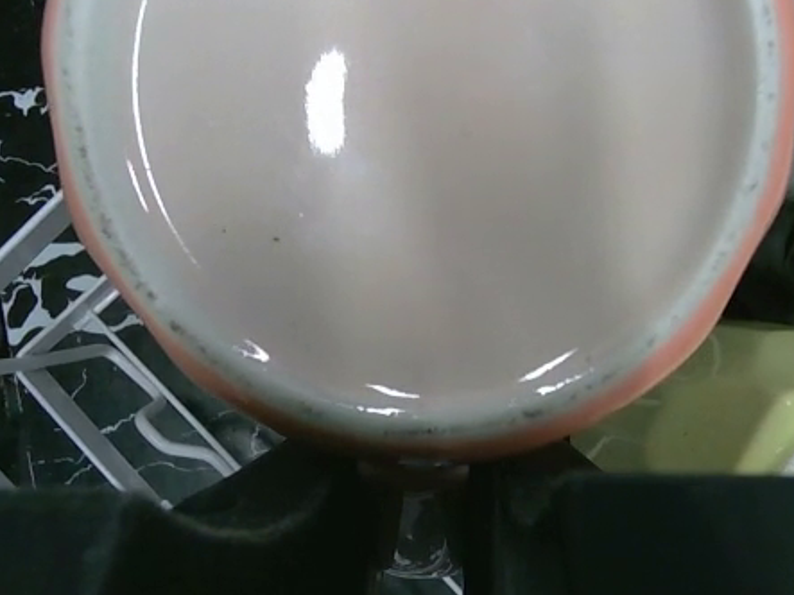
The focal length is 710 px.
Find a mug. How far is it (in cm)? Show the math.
Location: (423, 163)
Endpoints: (58, 157), (789, 157)
Size in the image = 789 − 58 = 731 px
Real size ≈ 7.4 cm
Distance from the camera = focal length × real size ÷ size in the image = 710 × 7.4 ÷ 731 = 7.2 cm
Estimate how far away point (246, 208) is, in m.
0.072
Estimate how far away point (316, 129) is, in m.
0.071
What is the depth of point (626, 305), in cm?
7.2
